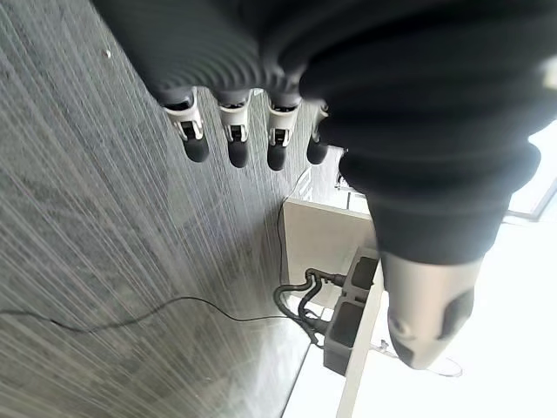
**Question:** How far from the camera would you say pixel (244, 100) is (centimetres)?
**Answer:** 13.3 centimetres

**Question:** Need depth of pixel (84, 199) from the camera. Give it in centimetres.
**Answer:** 67.3 centimetres

**Question:** What depth would a depth sensor at the camera report for pixel (185, 377) (centimetres)?
**Answer:** 124.2 centimetres

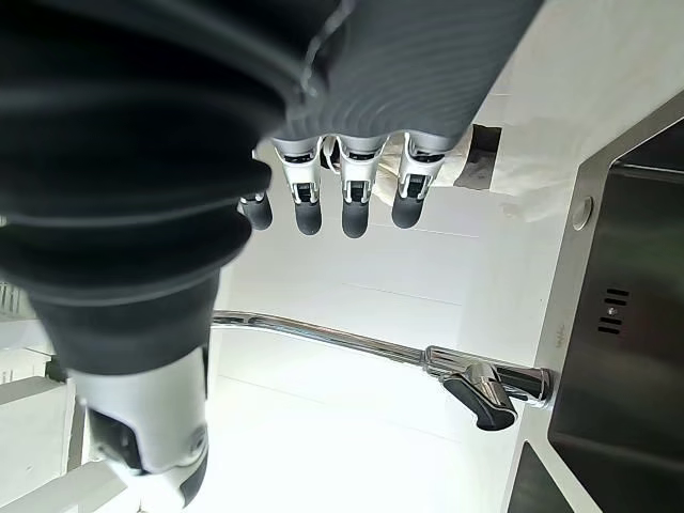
**Question:** How far from the camera would you say pixel (595, 199) is (centimetres)?
**Answer:** 36.4 centimetres

**Question:** Need depth of pixel (242, 176) from the camera. Give it in centimetres.
**Answer:** 6.1 centimetres

**Question:** What depth would a depth sensor at the camera report for pixel (190, 419) (centimetres)?
**Answer:** 6.7 centimetres

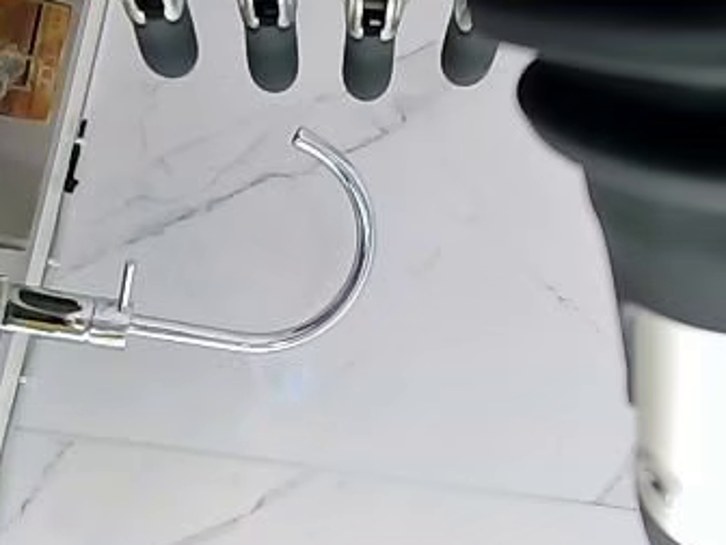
**Question:** How far from the camera would you say pixel (271, 182) is (centimetres)?
**Answer:** 74.0 centimetres

**Question:** Need depth of pixel (632, 325) from the camera. Give it in centimetres.
**Answer:** 7.3 centimetres

**Question:** What depth would a depth sensor at the camera report for pixel (428, 409) (centimetres)?
**Answer:** 78.2 centimetres

